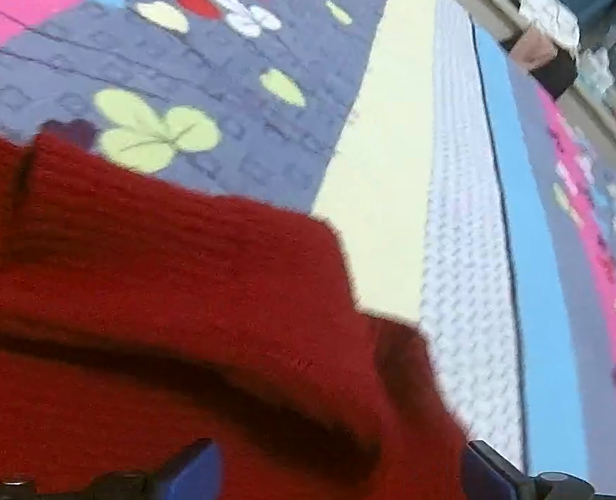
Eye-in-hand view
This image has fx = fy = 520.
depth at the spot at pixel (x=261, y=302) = 6.7 inches
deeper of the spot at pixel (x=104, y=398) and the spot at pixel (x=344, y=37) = the spot at pixel (x=344, y=37)
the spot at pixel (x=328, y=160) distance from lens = 13.6 inches
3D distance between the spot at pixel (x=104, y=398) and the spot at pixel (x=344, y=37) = 17.9 inches
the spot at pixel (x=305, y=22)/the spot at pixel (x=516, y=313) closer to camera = the spot at pixel (x=516, y=313)
